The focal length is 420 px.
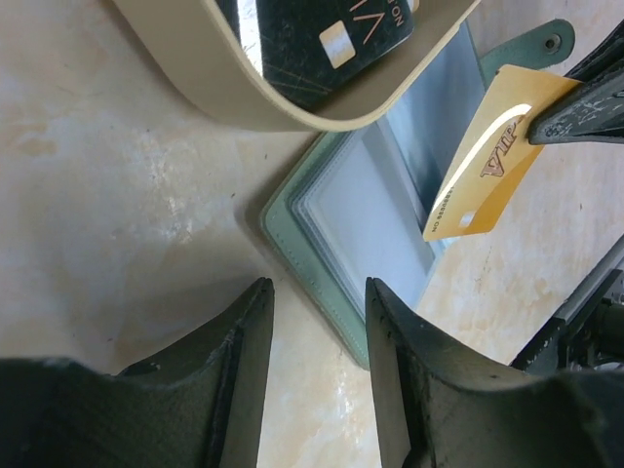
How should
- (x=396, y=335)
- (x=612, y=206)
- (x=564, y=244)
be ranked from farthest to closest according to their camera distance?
1. (x=612, y=206)
2. (x=564, y=244)
3. (x=396, y=335)

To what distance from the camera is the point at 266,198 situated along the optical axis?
150 mm

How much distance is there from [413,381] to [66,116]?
0.333ft

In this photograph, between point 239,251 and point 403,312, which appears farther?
point 239,251

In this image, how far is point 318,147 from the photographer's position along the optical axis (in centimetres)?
15.7

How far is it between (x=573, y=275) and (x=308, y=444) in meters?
0.352

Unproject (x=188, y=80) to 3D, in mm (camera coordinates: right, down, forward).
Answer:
(-32, -39, 108)

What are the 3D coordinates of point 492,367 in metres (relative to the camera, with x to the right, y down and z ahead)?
(0.032, 0.024, 0.074)

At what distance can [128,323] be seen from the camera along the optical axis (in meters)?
0.122

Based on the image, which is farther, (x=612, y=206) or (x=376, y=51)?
(x=612, y=206)

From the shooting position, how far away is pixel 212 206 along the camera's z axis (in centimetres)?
13.6

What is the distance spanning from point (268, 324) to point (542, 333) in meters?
0.344

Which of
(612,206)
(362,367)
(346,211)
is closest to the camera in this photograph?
(346,211)

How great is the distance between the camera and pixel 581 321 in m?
0.417

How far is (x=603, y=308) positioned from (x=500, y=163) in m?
0.353

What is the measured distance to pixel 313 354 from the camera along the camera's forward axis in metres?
0.176

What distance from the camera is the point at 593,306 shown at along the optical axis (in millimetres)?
440

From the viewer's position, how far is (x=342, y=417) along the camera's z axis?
0.639ft

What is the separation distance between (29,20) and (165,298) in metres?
0.079

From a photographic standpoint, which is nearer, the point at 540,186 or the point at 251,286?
the point at 251,286

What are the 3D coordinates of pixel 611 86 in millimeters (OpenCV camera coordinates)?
(123, -61, 169)

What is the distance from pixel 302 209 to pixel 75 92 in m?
0.075

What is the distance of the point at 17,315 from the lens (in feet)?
0.340
